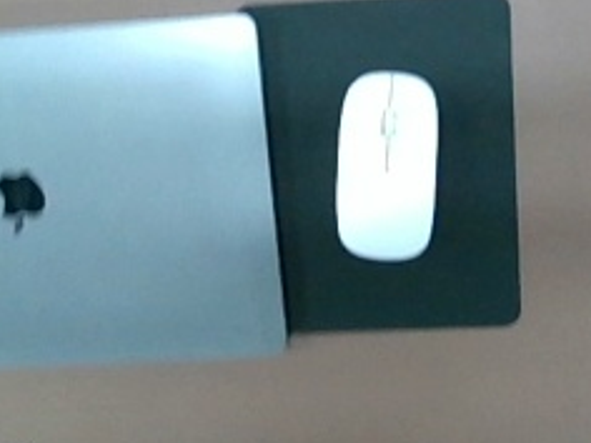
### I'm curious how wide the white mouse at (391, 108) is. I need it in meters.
0.056 m.

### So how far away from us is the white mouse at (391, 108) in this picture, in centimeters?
57.4 cm.

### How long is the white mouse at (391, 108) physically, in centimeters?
11.6 cm.

